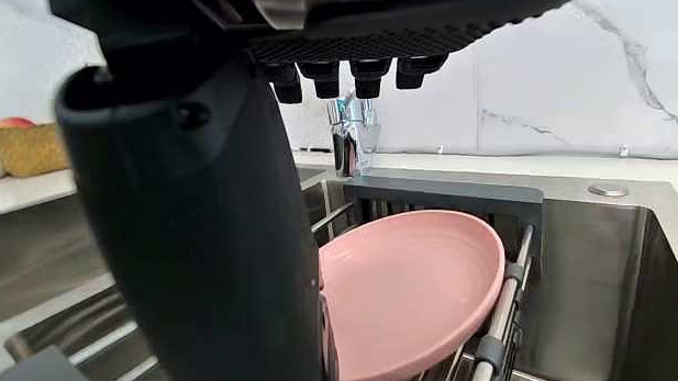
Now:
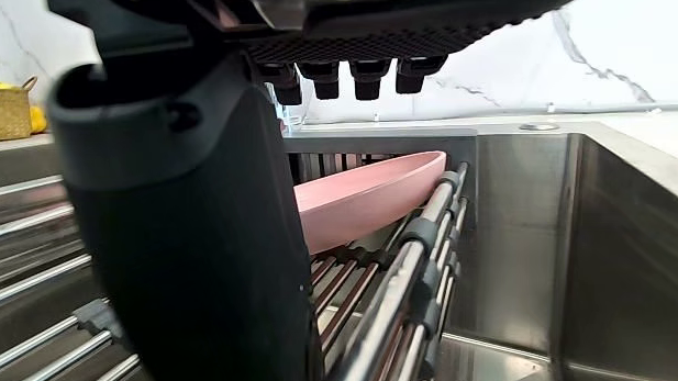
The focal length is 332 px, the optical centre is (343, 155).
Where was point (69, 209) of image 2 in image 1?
hidden
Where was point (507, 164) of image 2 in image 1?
[573, 227]
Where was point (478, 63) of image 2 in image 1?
[546, 103]
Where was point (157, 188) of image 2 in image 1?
on the gripper
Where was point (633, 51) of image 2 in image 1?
out of view
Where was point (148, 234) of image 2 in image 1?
on the gripper
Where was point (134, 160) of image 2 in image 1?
on the gripper
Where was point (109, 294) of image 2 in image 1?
on the gripper
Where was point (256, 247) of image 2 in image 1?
on the gripper
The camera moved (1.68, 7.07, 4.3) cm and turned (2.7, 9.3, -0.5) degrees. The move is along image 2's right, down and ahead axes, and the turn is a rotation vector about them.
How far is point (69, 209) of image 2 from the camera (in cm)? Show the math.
In image 1: hidden, so can't triangulate
Depth by eye: about 24.1 cm
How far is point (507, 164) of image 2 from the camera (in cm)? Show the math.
In image 1: (573, 227)
Lens distortion: small
Without the rotation = (573, 227) rotated by (-2.7, -9.3, 0.5) degrees = (502, 238)
Parallax in y = 238 - 164 = 74 px
Pixels from centre = 238 - 155 = 83 px
Depth = (focal length * move down - pixels from centre * move ahead) / parallax = (332 * 7.07 - 83 * 4.3) / 74 = (2347.24 - 356.9) / 74 = 1990.34 / 74 = 26.9 cm
